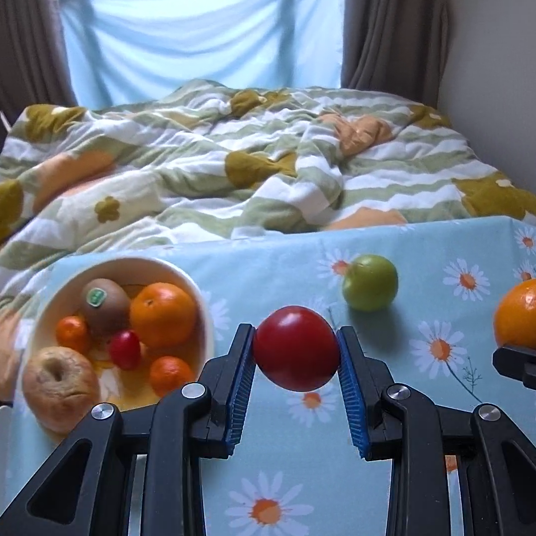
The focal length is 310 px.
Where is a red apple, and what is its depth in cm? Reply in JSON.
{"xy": [295, 348], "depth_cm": 10.3}
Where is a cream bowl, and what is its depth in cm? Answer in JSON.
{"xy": [118, 272], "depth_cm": 27.6}
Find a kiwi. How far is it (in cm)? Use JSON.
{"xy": [104, 305], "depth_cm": 23.4}
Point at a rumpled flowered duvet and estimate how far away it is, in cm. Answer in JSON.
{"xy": [224, 165], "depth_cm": 67.8}
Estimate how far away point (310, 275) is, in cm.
31.4
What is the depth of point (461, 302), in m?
0.293
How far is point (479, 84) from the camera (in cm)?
88.8
